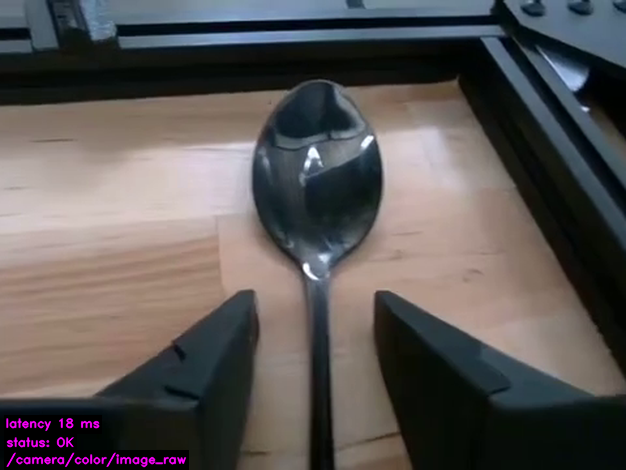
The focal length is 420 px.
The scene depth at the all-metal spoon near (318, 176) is 10 centimeters.
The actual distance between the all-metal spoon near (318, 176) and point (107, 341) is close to 6 centimeters.
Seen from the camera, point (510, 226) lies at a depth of 12 centimeters.
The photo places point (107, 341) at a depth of 9 centimeters.
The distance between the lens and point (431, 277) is 11 centimeters.
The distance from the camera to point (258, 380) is 9 centimeters.
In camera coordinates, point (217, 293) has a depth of 10 centimeters.
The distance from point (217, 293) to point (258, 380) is 2 centimeters.
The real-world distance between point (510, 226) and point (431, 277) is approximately 3 centimeters.
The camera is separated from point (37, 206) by 10 centimeters.
